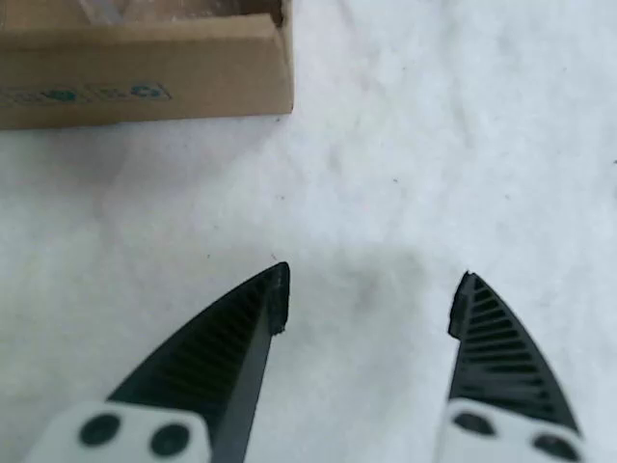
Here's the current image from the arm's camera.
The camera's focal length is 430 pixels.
[request] Is it more than 3 inches from the camera to the spot at pixel 56,340?
Options: Yes | No
[reply] Yes
[request] Please determine how far apart the spot at pixel 332,223 and the spot at pixel 255,226 are.
Options: 0.7 inches | 1.1 inches | 2.0 inches
[reply] 1.1 inches
[request] What's the depth to the spot at pixel 332,223?
Options: 10.2 inches | 6.6 inches
[reply] 6.6 inches
[request] I need the actual distance from the spot at pixel 599,373 to the spot at pixel 110,158, not the on-screen one.
Options: 16.0 inches | 32.3 inches | 65.5 inches | 7.9 inches
[reply] 7.9 inches
[request] What is the depth value of the spot at pixel 40,142?
Options: 6.6 inches | 20.2 inches | 3.8 inches | 11.6 inches
[reply] 6.6 inches
[request] What's the distance between the spot at pixel 495,280 and the spot at pixel 56,340?
Options: 6.5 inches | 2.9 inches
[reply] 6.5 inches
